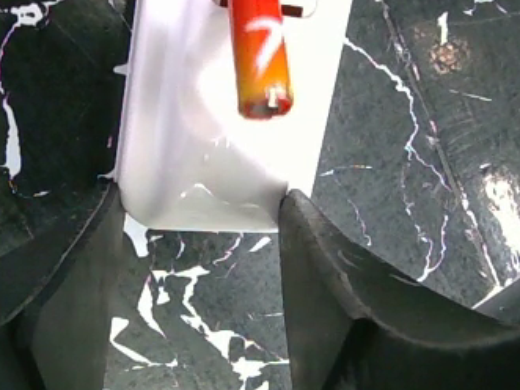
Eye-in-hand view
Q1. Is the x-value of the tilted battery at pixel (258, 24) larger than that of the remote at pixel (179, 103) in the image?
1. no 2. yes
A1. 2. yes

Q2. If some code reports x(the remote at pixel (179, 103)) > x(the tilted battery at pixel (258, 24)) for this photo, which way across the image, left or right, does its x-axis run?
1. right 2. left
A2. 2. left

